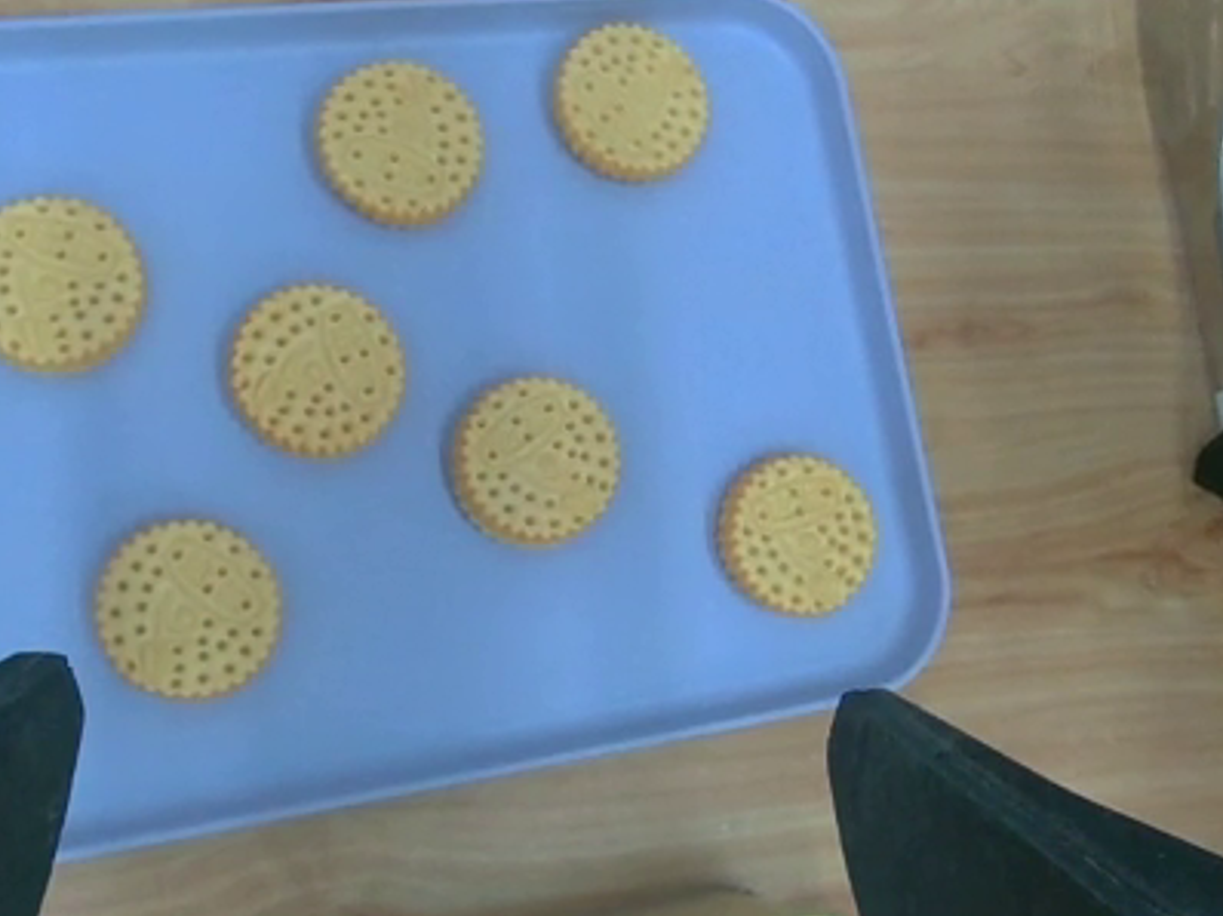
- Would a finger opening of 73 millimetres be too small for one of the cookies?
- No.
- Should the cookies go left or right if it is to be horizontally centred in this photo?
- Right.
